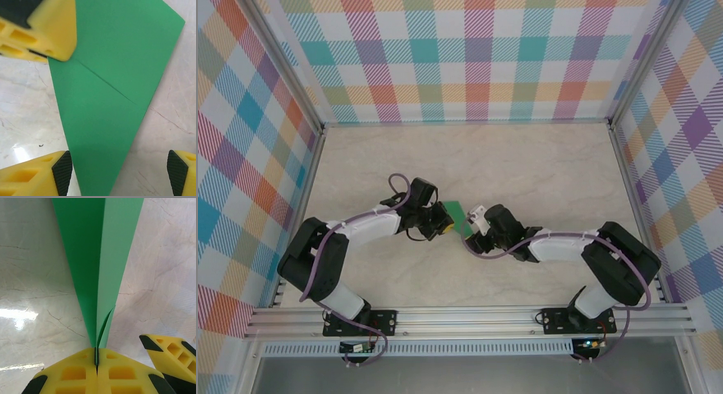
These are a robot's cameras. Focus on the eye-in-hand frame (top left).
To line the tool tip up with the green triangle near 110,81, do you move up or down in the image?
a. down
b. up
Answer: b
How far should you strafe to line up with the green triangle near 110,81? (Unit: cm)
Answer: Left: 0.6 cm
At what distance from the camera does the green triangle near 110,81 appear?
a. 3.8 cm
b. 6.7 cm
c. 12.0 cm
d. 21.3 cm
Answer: c
